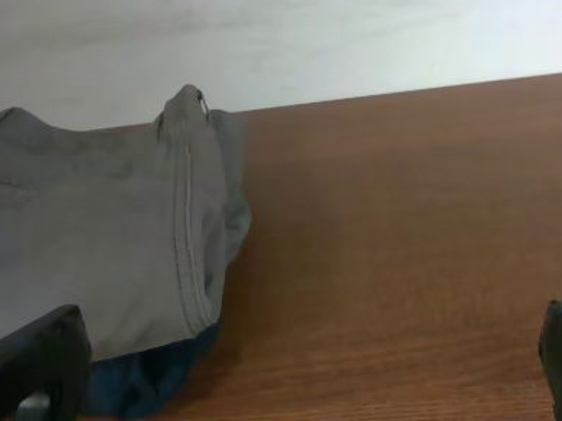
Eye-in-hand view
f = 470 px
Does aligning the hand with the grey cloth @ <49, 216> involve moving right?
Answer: No
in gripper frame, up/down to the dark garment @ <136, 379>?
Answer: Down: 136 mm
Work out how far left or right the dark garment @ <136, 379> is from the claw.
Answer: Left: 94 mm
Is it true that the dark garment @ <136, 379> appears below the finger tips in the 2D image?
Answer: Yes
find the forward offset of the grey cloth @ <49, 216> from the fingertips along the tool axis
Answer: 173 mm
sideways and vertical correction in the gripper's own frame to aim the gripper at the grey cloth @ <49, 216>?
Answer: Left: 167 mm, then down: 85 mm
